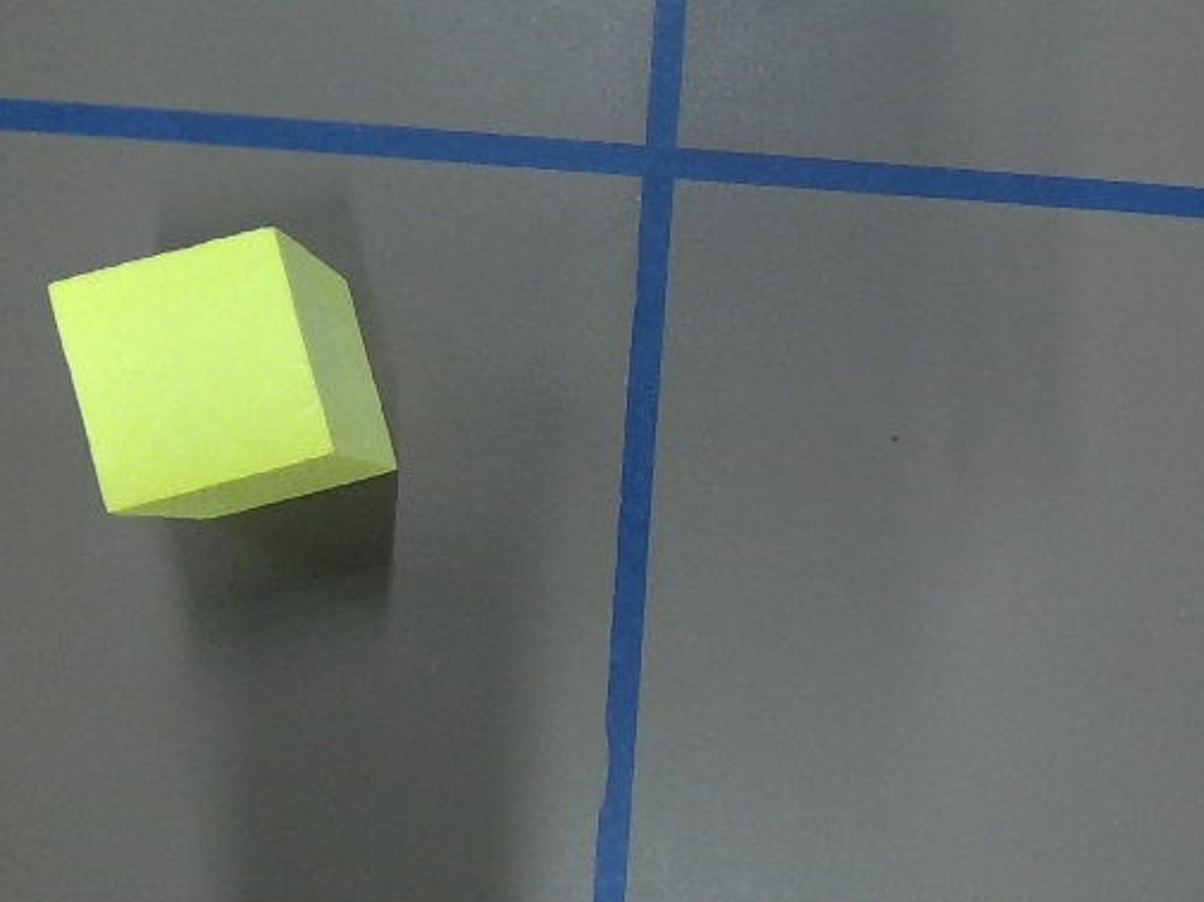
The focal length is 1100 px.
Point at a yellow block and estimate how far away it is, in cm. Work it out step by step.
Location: (220, 378)
Opposite edges: (81, 415), (362, 340)
Size in the image = sqrt((362 - 81)^2 + (415 - 340)^2) = 291 px
Physical size ≈ 7.9 cm
Depth = focal length * physical size / size in the image = 1100 * 7.9 / 291 = 29.9 cm
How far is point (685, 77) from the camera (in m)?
0.352
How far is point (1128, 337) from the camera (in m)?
0.356
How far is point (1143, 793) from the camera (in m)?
0.352
